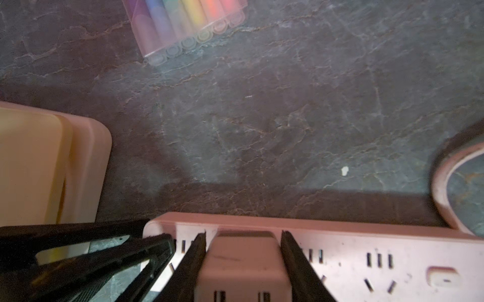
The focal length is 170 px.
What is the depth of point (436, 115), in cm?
13.7
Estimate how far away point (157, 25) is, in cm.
14.3
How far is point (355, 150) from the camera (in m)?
0.139
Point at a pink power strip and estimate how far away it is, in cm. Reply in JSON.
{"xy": [367, 243], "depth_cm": 10.8}
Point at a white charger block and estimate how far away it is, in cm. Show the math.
Position in the image: (243, 267)
Opposite edges: (201, 266), (284, 266)
Apparent size = 284 - 201 = 83 px
Physical size: about 3.6 cm
Distance from the camera = focal length * physical size / apparent size = 170 * 3.6 / 83 = 7.4 cm
